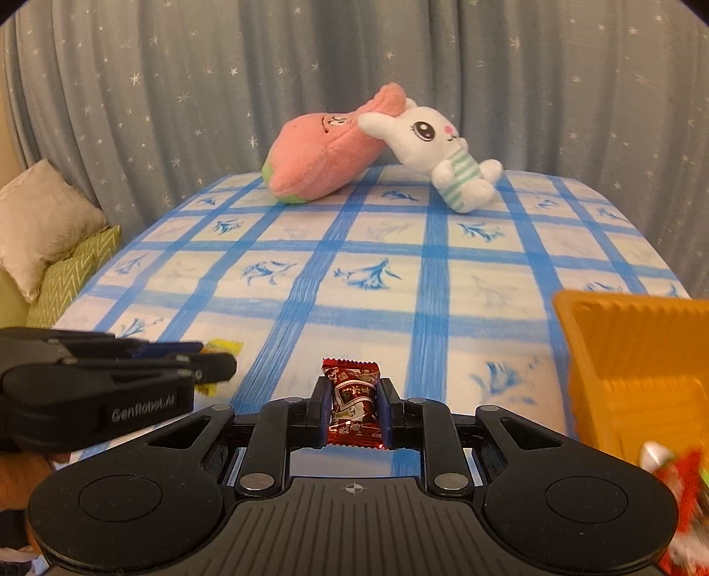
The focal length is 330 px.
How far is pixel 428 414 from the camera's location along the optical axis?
85mm

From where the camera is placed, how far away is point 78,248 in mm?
745

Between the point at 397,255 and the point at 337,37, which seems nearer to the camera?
the point at 397,255

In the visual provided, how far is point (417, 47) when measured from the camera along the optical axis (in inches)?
16.85

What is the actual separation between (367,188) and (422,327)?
31.5 centimetres

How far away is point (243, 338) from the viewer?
0.266 meters

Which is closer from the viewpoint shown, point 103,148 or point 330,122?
point 330,122

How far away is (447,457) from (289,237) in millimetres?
361

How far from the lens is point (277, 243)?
1.259ft

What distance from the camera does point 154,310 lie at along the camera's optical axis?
1.019 feet

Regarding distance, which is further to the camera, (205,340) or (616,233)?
(616,233)

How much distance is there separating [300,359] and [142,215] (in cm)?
96.4

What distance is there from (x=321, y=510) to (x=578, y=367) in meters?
0.146

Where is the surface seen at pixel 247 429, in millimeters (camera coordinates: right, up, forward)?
(-29, -33, 84)

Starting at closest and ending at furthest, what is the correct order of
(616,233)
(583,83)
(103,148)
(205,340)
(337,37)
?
1. (205,340)
2. (616,233)
3. (583,83)
4. (337,37)
5. (103,148)

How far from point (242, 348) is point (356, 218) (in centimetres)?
23.5

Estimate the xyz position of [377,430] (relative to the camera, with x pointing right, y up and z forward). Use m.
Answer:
(0.009, -0.048, 0.122)

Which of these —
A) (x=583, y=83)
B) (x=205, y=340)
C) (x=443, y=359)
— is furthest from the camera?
(x=583, y=83)

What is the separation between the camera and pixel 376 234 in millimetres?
377

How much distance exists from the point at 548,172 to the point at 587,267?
1.297 feet

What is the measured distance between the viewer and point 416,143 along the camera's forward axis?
0.344 meters

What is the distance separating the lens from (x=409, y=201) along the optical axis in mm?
442

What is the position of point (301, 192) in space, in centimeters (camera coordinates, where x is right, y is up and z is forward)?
(-6.8, 15.3, 42.4)
